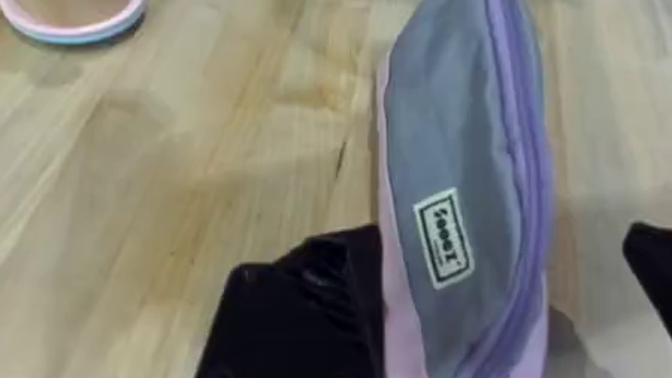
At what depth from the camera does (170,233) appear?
0.27m

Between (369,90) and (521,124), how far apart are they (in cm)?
15.5

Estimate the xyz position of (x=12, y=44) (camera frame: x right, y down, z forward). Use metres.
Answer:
(-0.188, -0.084, 0.336)

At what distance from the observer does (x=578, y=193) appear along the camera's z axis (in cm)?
31.0

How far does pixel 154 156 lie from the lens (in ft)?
0.98

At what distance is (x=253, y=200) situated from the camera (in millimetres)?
288

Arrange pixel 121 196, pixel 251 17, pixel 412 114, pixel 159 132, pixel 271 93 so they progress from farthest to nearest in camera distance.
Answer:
pixel 251 17 > pixel 271 93 > pixel 159 132 > pixel 121 196 > pixel 412 114

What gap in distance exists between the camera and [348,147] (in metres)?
0.31

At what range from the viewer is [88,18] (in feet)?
1.07

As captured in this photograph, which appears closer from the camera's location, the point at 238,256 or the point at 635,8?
the point at 238,256

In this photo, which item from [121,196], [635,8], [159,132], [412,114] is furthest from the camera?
[635,8]

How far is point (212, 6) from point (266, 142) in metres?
0.12

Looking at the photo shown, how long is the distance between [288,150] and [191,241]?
2.93 inches

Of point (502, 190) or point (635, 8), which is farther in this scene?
point (635, 8)

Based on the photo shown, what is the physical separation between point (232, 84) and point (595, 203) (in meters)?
0.23

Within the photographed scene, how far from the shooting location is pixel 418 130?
0.796ft

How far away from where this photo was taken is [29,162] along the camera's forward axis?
0.29 m

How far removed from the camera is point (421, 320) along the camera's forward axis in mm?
219

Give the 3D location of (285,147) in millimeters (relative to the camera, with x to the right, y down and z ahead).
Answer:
(-28, -23, 310)

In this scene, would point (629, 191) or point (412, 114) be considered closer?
point (412, 114)

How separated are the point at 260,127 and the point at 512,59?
0.15 metres

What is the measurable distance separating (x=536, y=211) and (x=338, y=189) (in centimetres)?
13.0

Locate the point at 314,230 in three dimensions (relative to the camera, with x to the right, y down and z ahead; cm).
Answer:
(-1.1, 2.1, 28.0)
